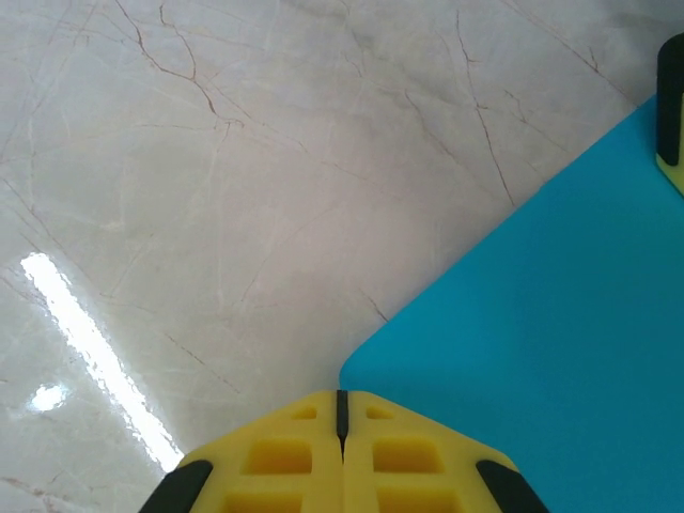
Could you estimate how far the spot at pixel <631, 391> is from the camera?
11.1 cm
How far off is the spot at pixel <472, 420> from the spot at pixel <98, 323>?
10.0 cm
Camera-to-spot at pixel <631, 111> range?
12.5 cm
